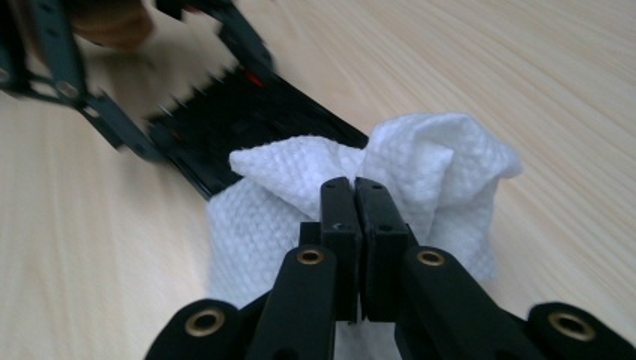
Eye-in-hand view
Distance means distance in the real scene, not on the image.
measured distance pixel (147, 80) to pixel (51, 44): 9.5cm
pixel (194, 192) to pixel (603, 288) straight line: 18.6cm
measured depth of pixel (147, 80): 22.7cm
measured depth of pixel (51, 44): 13.4cm
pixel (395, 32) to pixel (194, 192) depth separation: 6.8cm
